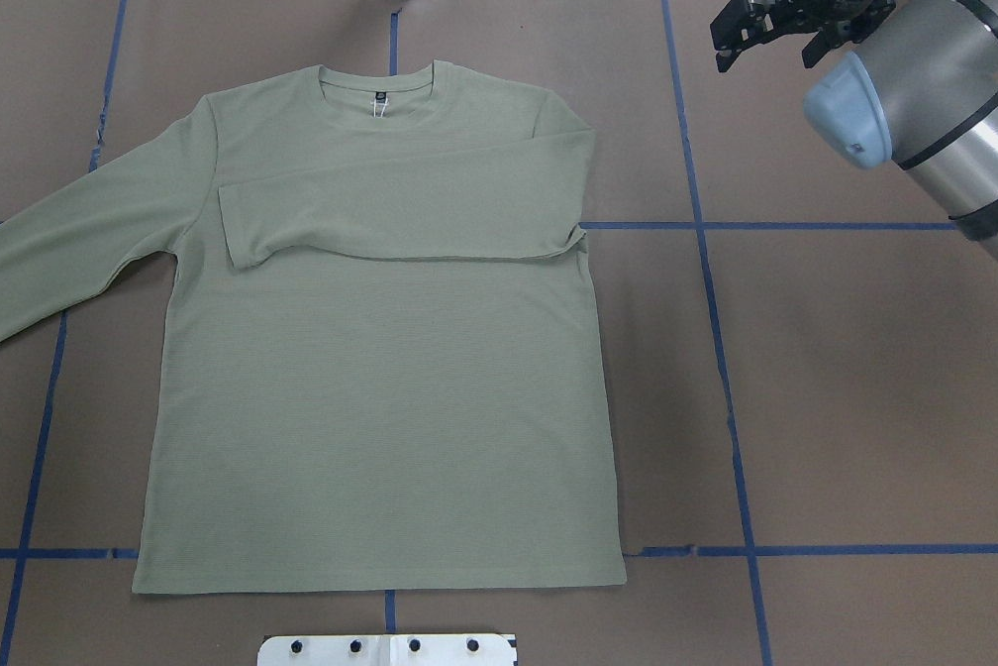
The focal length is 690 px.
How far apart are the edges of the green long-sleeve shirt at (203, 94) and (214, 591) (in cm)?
63.3
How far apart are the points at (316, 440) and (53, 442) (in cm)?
29.9
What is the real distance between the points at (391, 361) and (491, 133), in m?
0.349
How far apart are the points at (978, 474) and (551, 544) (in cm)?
50.3
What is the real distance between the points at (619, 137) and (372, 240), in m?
0.370
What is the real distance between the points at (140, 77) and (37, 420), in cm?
48.7
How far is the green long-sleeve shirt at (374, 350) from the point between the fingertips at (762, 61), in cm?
52.5
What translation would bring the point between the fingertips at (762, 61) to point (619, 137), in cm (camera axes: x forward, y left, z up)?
22.4, 8.2, -2.3
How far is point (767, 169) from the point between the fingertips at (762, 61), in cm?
25.0
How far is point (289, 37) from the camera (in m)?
1.004
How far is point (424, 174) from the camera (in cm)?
92.0
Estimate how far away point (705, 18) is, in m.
1.027
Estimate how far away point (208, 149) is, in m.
0.928
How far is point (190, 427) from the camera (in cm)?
79.8
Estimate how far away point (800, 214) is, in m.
0.907
